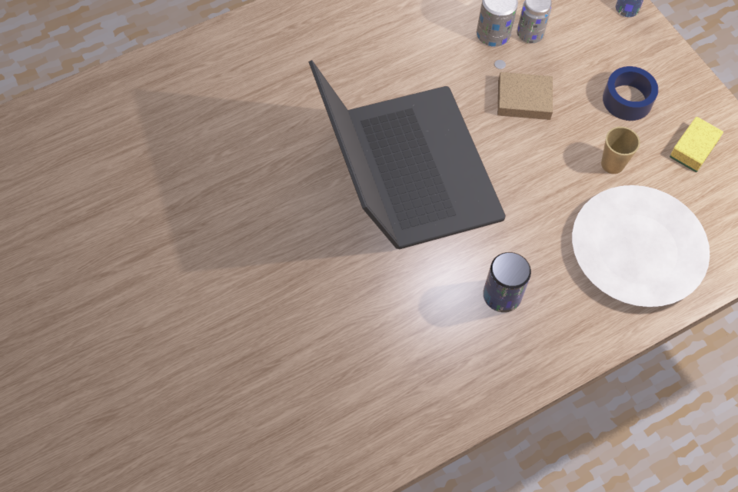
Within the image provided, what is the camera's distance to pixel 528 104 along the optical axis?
7.174 ft

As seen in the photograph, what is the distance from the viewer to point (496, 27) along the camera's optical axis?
222.9cm

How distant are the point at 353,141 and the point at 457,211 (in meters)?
0.245

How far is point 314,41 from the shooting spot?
2.280 meters

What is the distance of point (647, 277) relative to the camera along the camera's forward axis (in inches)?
80.20

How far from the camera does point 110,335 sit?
1.948 m

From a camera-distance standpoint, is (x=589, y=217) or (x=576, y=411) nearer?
(x=589, y=217)

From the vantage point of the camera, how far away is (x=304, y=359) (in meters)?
1.939

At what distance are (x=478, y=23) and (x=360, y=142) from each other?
382 mm

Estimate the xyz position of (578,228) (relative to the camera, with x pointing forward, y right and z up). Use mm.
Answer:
(2063, 404, 33)

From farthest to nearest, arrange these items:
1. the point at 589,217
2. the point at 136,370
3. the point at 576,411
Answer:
the point at 576,411 → the point at 589,217 → the point at 136,370

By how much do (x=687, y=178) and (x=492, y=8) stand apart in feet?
1.723

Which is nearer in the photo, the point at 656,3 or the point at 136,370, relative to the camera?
the point at 136,370

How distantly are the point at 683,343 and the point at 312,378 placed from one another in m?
1.336

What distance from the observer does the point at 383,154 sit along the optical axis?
213.7 centimetres

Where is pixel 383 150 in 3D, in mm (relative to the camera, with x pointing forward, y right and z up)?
(2141, 28, 192)

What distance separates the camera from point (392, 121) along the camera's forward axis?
217.5 centimetres
